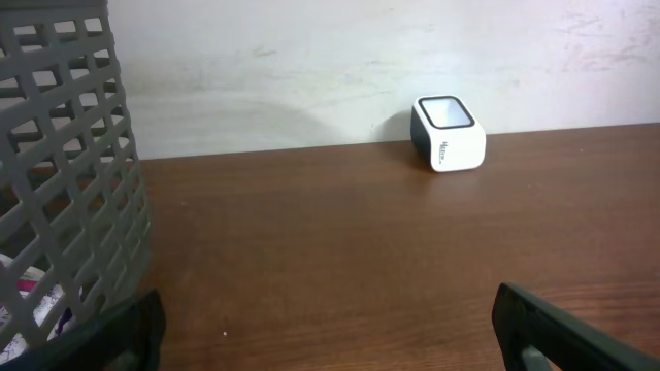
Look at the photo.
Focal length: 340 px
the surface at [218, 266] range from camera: 33.2 centimeters
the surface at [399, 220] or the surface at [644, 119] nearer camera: the surface at [399, 220]
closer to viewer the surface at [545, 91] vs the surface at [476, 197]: the surface at [476, 197]
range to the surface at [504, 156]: 50.9 centimeters
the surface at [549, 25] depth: 55.3 centimeters
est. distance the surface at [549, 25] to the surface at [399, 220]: 45.2 centimeters
